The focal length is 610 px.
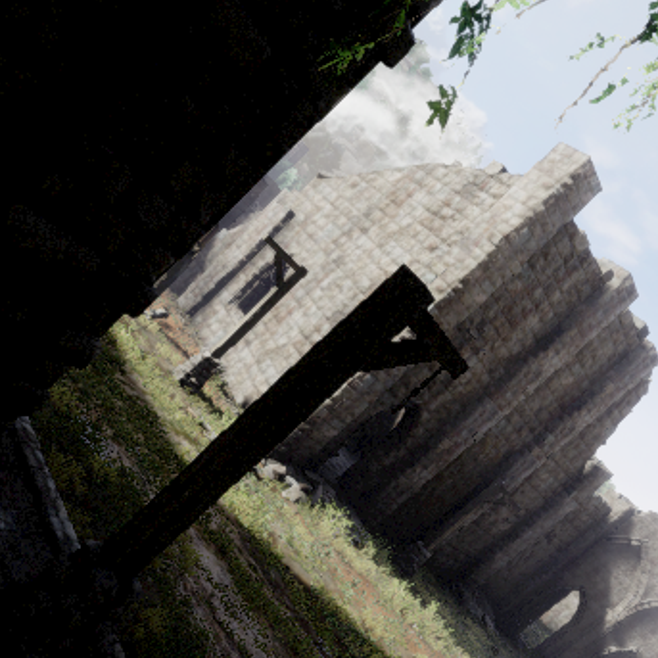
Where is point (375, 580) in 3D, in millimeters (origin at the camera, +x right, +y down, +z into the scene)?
(1363, 7371, 17167)

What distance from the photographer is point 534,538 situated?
1073 inches

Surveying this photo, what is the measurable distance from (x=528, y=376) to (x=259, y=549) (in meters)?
12.2

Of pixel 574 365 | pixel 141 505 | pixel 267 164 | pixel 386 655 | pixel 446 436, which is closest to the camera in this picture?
pixel 267 164

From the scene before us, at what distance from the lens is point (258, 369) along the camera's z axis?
2116 centimetres

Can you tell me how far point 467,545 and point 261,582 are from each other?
57.0ft

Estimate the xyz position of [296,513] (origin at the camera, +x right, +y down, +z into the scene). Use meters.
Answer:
(-0.87, 4.98, 16.09)

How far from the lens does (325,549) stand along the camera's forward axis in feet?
51.7

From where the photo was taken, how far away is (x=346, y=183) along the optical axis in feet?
79.4

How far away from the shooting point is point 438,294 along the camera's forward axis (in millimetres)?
17709

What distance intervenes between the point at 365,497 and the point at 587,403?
936 cm

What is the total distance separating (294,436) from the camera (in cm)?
1799

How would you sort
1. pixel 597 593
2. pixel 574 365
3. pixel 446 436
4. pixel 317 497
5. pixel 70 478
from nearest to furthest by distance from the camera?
pixel 70 478, pixel 317 497, pixel 446 436, pixel 574 365, pixel 597 593

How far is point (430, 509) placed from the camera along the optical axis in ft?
76.4

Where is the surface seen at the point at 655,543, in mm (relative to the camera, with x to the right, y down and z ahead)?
(16401, 10761, 29249)

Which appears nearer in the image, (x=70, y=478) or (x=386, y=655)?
(x=70, y=478)

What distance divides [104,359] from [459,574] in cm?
2000

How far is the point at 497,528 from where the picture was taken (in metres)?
26.3

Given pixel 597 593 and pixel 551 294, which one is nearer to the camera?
pixel 551 294

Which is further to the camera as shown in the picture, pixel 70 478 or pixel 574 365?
pixel 574 365

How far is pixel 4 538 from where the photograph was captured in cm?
626

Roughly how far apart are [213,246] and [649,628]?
28199 mm

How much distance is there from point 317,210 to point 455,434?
10.1m
